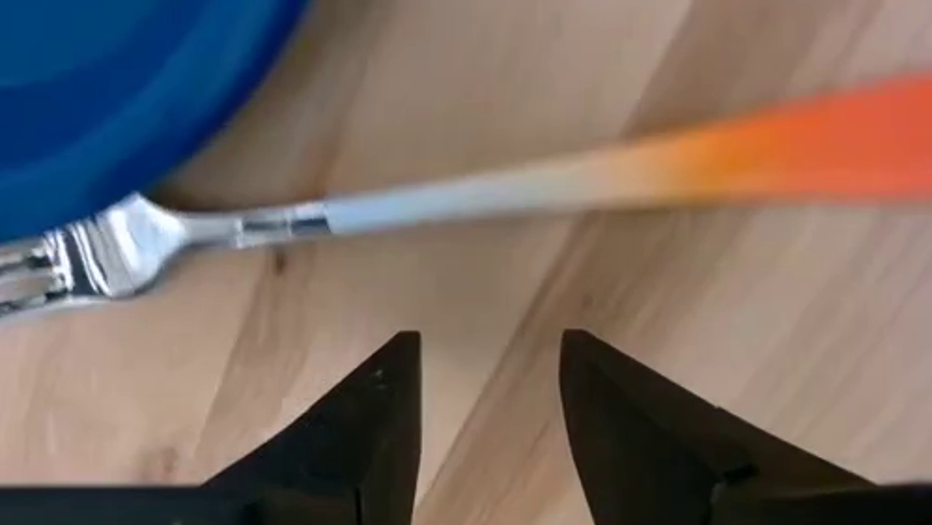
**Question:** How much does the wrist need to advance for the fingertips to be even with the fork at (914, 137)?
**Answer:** approximately 0.2 inches

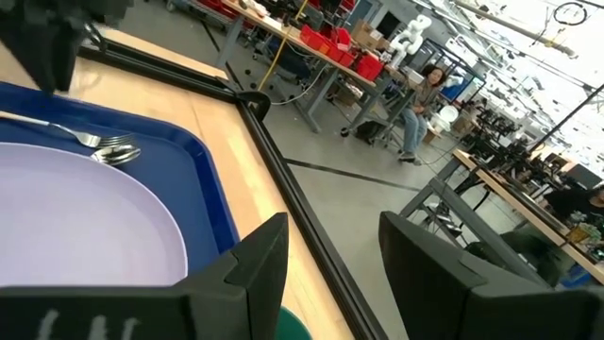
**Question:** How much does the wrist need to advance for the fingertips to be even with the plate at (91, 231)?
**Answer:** approximately 6.0 inches

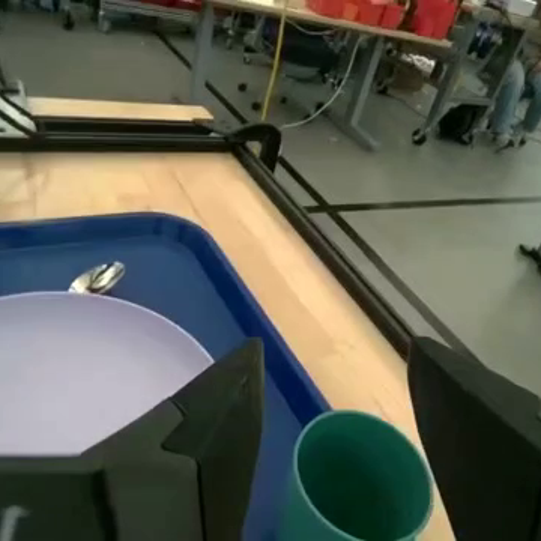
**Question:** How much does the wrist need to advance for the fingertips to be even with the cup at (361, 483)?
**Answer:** approximately 5.5 inches

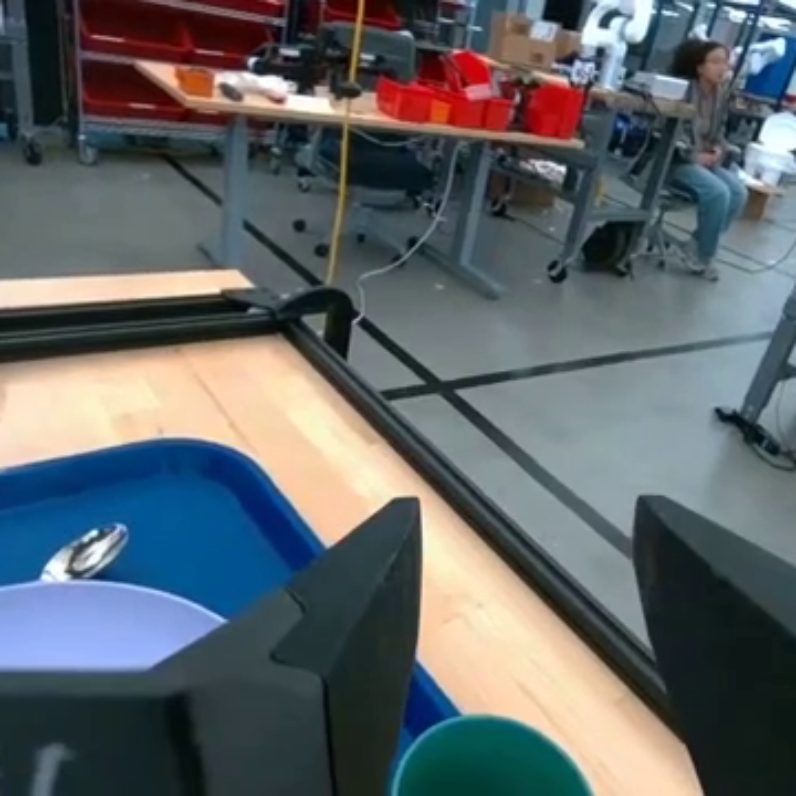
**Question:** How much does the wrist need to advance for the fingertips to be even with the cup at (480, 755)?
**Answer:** approximately 4.9 inches

